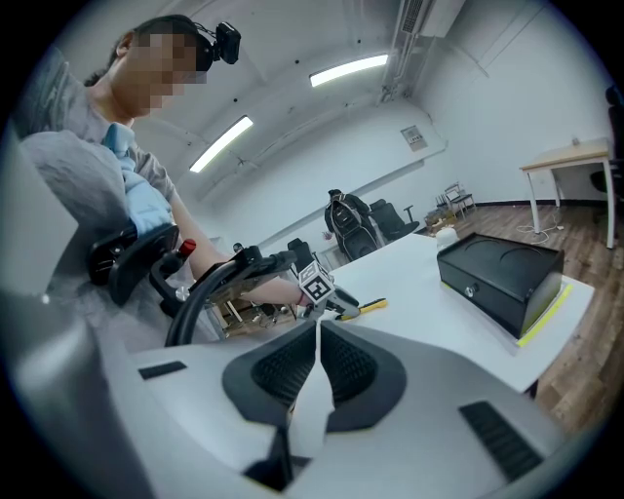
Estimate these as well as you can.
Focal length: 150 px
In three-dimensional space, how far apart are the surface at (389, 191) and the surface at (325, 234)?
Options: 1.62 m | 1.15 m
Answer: 1.62 m
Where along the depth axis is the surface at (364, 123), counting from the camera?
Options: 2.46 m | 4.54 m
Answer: 2.46 m
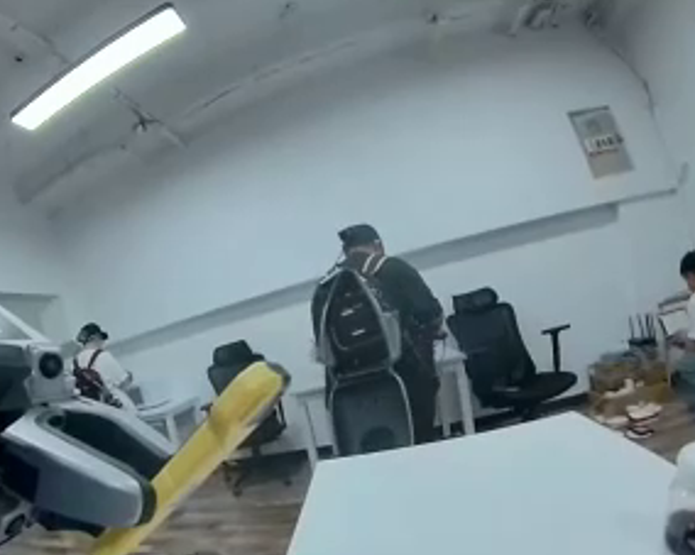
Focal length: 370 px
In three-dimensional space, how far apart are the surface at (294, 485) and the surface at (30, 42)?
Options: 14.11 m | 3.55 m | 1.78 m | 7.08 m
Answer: 3.55 m
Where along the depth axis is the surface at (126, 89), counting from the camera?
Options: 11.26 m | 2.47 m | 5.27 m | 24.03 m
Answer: 2.47 m
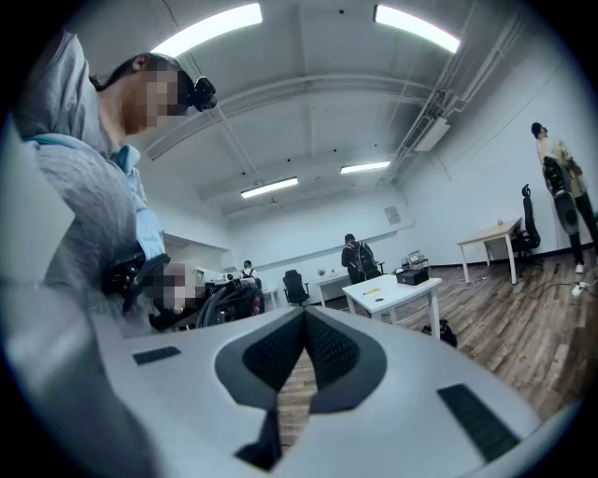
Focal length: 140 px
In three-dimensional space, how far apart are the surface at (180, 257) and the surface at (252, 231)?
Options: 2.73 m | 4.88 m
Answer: 2.73 m
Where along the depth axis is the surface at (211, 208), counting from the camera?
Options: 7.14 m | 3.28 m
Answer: 3.28 m
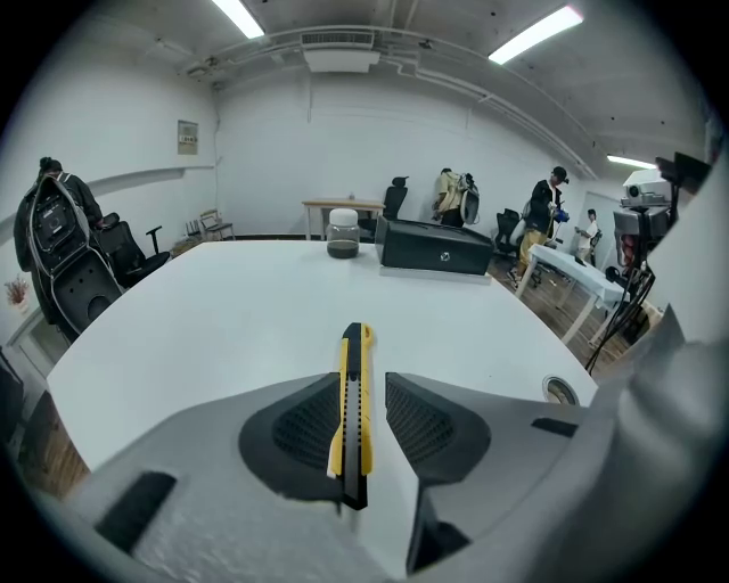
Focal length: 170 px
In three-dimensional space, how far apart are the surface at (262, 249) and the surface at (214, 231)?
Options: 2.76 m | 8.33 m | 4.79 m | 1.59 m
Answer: 2.76 m
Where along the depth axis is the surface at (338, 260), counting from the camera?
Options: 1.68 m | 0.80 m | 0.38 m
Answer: 0.38 m
